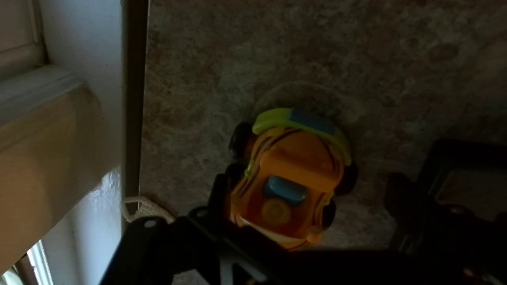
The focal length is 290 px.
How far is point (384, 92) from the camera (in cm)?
19.9
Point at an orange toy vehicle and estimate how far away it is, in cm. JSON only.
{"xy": [294, 169], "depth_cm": 17.6}
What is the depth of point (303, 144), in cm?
18.1
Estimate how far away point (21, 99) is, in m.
0.247
